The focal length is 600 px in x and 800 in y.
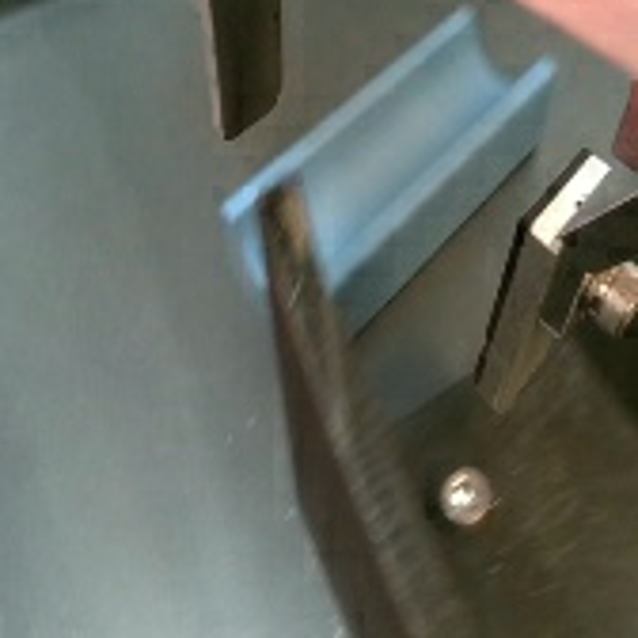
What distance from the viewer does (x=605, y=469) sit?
0.14 m

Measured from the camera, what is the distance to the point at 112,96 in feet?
0.73

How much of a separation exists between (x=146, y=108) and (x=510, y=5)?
145 millimetres

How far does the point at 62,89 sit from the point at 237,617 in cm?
16.9

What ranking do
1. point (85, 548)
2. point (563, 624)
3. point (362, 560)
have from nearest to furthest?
1. point (362, 560)
2. point (563, 624)
3. point (85, 548)

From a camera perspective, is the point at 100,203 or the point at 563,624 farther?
the point at 100,203

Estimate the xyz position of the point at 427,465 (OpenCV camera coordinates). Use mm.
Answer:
(25, 26, 137)

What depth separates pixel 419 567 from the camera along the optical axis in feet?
0.25

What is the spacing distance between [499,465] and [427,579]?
0.224 feet

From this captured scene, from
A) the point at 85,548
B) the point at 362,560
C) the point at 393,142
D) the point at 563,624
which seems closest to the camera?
the point at 362,560

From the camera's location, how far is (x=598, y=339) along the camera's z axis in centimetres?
14.7

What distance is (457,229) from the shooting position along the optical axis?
0.596 ft

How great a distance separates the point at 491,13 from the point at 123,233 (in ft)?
0.51

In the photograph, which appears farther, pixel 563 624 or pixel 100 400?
pixel 100 400

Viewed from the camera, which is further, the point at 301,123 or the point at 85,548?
the point at 301,123

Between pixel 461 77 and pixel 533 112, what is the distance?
0.03 m

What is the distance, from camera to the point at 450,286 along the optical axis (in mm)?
171

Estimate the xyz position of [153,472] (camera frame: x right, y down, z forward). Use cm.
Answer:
(-4.1, 2.9, 14.8)

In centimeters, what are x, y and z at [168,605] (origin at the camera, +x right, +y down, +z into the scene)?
(-3.4, 4.9, 13.2)

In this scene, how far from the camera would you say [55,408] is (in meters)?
0.16

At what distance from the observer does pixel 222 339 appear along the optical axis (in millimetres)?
167

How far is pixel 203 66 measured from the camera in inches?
9.00

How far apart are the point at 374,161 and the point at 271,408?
0.213ft
